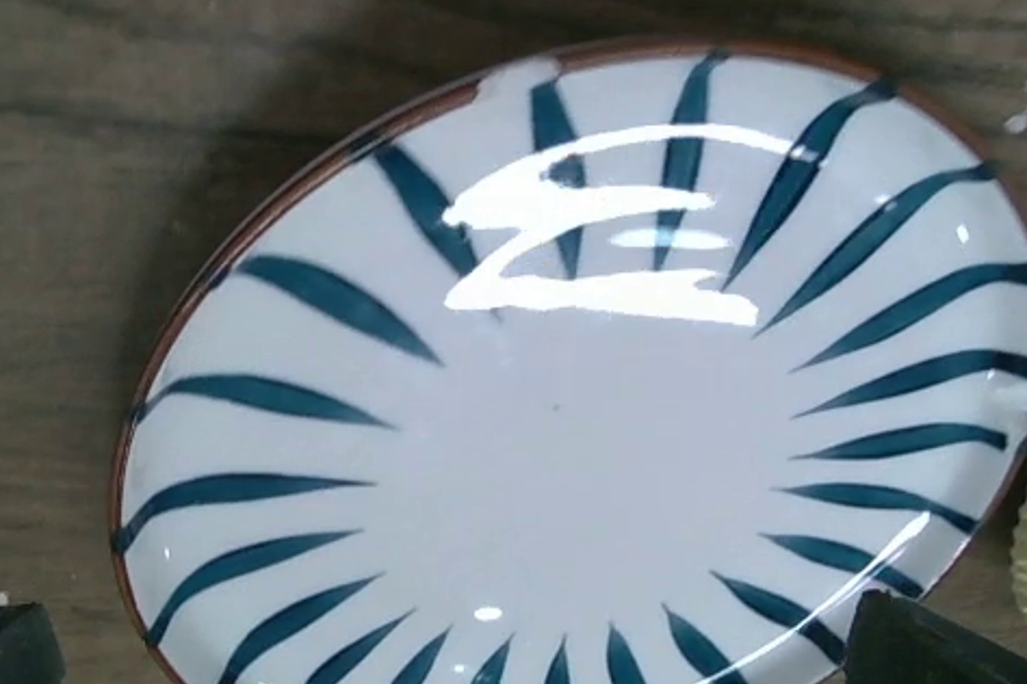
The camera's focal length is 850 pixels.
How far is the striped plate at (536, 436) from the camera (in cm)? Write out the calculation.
Real size ~ 19.1 cm
Edge pixels: (143, 631), (1007, 199)
Apparent size = sqrt((1007 - 143)**2 + (631 - 199)**2) = 966 px
Distance from the camera = focal length * real size / apparent size = 850 * 19.1 / 966 = 16.8 cm
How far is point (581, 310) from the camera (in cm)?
16.7
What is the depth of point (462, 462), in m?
0.183
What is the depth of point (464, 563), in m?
0.200
